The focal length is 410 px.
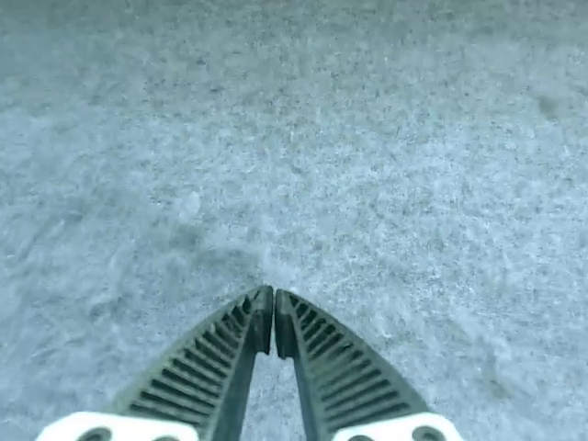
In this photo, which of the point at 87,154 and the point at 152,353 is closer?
the point at 152,353

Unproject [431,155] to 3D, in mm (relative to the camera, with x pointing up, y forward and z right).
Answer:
(42, 268, 82)

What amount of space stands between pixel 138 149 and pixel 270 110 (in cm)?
9.0

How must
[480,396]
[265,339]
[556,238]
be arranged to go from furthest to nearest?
[556,238]
[480,396]
[265,339]

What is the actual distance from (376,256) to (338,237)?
25 mm

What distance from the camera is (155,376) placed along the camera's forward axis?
8.6 cm

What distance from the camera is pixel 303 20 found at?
1.019 ft

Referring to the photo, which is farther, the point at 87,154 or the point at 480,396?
the point at 87,154

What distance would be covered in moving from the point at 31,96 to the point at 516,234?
331 millimetres

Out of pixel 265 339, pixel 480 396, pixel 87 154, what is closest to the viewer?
pixel 265 339

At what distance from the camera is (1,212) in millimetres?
254

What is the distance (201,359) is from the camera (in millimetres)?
93

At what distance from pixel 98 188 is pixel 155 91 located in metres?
0.079

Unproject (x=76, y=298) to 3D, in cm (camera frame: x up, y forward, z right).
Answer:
(-4.4, 23.5, -12.8)

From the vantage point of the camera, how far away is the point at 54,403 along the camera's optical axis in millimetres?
215

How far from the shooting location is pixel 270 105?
283 millimetres

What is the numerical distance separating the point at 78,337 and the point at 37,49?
8.53 inches

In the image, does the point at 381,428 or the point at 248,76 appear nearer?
the point at 381,428

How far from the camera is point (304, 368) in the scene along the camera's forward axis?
0.308ft

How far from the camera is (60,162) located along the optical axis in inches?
10.52

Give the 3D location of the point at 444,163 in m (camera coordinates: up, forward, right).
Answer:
(0.037, 0.265, 0.090)

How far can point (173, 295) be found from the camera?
9.26 inches

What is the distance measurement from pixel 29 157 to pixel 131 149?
65 mm
